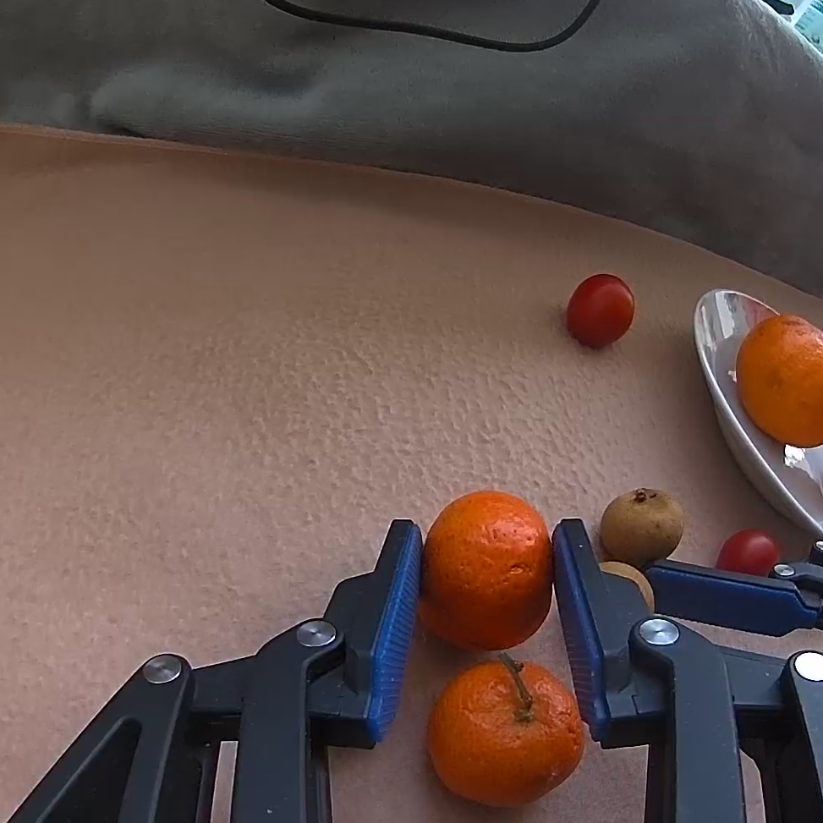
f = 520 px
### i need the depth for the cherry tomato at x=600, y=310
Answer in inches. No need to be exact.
Its depth is about 9 in.

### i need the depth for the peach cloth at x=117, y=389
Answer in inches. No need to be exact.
Its depth is about 5 in.

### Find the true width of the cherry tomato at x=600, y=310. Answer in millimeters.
Maybe 35 mm.

